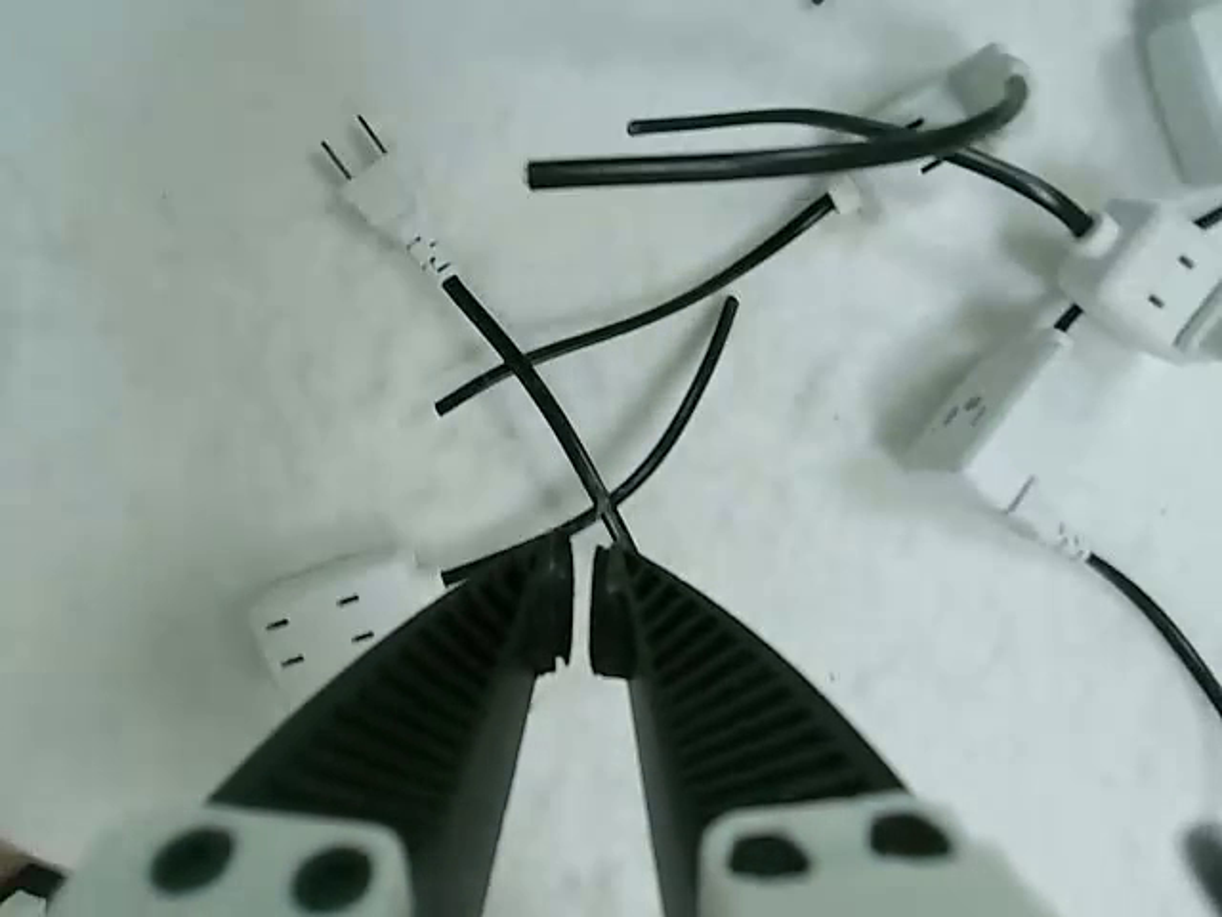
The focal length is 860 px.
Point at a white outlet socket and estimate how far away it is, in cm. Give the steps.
Pixel: (327, 625)
Endpoints: (266, 661), (404, 552)
Span in the image = √((404 - 266)² + (661 - 552)²) = 176 px
Real span ≈ 5.3 cm
Distance from the camera = focal length × real span / span in the image = 860 × 5.3 / 176 = 25.9 cm
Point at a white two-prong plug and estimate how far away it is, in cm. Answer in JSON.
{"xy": [382, 176], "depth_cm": 26.2}
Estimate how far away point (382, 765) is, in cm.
8.8
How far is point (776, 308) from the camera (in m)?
0.263
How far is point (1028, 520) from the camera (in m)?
0.240
